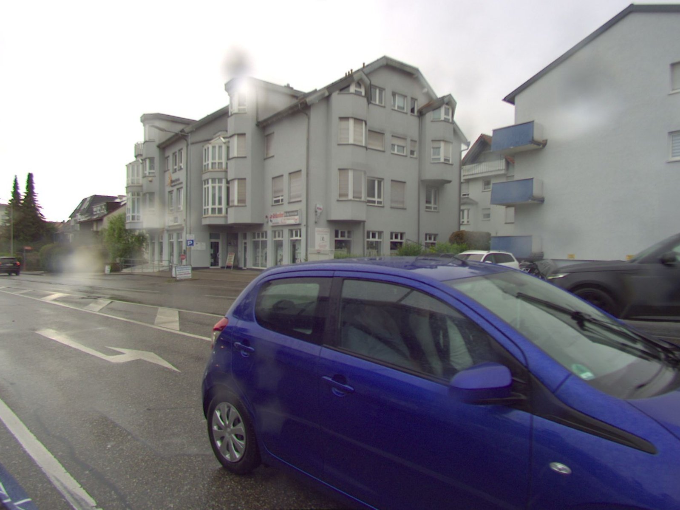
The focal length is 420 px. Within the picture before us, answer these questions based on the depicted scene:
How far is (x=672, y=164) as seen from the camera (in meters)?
17.1

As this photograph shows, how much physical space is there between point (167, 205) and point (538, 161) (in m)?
26.3

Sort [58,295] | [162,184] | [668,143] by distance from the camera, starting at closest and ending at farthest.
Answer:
[58,295] → [668,143] → [162,184]

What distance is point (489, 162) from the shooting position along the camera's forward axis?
40178 mm

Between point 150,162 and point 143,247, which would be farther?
point 143,247

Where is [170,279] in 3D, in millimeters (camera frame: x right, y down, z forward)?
(-10386, 1413, 25657)

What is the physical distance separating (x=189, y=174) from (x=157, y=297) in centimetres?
1609

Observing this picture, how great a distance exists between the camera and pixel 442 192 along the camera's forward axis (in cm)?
3023

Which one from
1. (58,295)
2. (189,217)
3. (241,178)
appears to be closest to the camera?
(58,295)

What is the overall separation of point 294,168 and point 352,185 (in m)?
3.60

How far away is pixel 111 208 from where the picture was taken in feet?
199

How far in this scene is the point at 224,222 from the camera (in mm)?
28224

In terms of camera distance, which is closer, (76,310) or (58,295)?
(76,310)

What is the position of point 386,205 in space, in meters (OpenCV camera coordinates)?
(2.91, -3.02, 26.88)

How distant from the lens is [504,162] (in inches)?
1538

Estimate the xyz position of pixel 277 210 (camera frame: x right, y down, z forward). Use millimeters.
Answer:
(-3837, -2662, 25904)

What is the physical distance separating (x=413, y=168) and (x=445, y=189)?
346 centimetres

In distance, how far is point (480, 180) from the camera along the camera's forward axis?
41688 millimetres

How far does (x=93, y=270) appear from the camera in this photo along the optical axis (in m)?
39.3

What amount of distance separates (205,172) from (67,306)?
707 inches

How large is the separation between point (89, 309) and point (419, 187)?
21.9 metres

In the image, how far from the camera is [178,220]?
3052cm

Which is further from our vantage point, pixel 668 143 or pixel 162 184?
pixel 162 184
